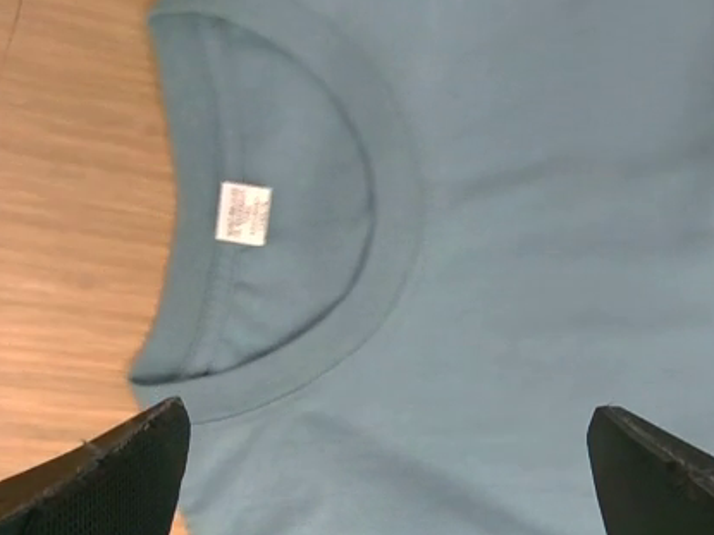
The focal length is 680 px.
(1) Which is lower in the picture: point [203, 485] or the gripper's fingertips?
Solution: In the picture, point [203, 485] appears lower than the gripper's fingertips.
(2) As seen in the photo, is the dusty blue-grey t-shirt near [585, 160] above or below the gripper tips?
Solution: In the photo, the dusty blue-grey t-shirt near [585, 160] is above the gripper tips.
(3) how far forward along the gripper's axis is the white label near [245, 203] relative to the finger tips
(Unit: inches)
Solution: 5.9 in forward.
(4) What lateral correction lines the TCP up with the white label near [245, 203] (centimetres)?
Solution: 6.7 cm left, roughly.
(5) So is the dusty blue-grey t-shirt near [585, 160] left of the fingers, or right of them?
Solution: Right.
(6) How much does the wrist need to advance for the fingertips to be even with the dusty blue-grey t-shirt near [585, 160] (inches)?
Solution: 7.6 in from the fingertips.
